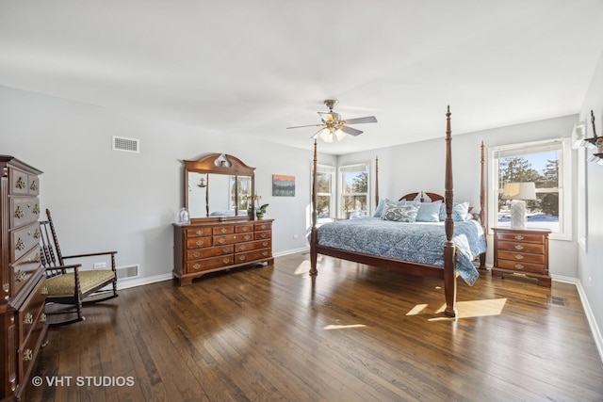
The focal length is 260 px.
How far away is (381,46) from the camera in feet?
6.66

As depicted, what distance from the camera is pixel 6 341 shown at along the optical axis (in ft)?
4.90

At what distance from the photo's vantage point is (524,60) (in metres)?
2.25

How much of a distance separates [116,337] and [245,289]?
4.95 ft

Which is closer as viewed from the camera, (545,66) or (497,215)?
(545,66)

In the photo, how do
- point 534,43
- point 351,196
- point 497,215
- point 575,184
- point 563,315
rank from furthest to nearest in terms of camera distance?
point 351,196 → point 497,215 → point 575,184 → point 563,315 → point 534,43

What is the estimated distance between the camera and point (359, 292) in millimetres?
3428

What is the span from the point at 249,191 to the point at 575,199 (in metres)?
4.99

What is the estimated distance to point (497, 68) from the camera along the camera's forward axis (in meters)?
2.38

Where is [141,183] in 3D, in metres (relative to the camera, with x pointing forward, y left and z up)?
(3.77, 2.30, 0.26)

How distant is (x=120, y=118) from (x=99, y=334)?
269 centimetres

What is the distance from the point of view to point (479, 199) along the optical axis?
15.0 feet

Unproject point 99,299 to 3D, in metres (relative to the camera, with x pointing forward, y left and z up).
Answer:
(3.13, 2.42, -1.18)

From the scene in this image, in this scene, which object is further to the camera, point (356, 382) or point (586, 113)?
point (586, 113)

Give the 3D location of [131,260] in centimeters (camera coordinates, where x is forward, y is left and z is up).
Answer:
(367, 238, -83)

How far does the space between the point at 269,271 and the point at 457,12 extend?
396 centimetres

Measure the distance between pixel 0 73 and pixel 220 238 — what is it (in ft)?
9.68

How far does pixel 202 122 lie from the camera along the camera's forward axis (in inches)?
161

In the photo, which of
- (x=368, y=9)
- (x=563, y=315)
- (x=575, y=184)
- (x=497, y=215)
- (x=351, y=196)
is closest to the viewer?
(x=368, y=9)

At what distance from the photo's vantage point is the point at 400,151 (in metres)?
5.64

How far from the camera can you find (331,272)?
14.2ft

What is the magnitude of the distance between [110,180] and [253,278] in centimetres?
240

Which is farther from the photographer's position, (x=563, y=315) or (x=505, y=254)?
(x=505, y=254)
